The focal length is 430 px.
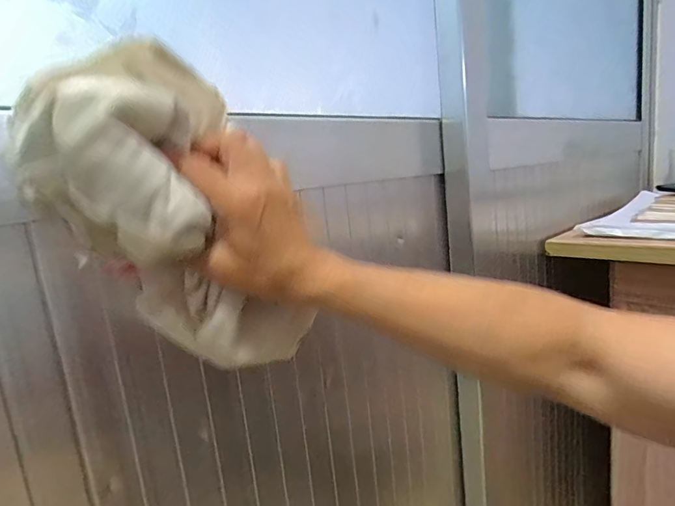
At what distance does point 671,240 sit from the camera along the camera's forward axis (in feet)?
1.786

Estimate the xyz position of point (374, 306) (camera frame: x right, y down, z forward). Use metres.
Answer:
(0.026, 0.037, 0.296)

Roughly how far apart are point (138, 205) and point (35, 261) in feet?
0.295

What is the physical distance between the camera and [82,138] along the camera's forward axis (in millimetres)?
227

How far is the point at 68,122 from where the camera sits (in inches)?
8.85

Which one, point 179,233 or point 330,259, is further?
point 330,259

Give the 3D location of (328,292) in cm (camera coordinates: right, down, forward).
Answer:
(-0.5, 2.7, 29.7)

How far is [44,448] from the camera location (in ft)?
0.954

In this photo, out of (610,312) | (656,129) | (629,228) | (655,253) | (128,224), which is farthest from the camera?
(656,129)

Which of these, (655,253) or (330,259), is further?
(655,253)

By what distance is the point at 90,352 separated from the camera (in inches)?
11.98

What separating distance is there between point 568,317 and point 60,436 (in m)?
0.340

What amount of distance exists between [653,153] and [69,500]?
1.165 m

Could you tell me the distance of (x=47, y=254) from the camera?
0.281 meters

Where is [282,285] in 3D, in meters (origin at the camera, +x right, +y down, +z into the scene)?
(-0.036, 0.022, 0.293)

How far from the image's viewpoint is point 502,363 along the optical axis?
0.919 ft

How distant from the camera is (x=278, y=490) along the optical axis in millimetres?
414

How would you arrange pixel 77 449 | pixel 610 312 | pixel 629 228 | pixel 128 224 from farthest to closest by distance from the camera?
pixel 629 228 > pixel 77 449 > pixel 610 312 > pixel 128 224

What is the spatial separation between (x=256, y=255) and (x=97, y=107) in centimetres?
11.7

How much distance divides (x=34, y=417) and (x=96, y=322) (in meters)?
0.066

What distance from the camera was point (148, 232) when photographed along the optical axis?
24.9 centimetres

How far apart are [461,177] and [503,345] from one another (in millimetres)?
339

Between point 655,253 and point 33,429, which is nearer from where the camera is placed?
point 33,429
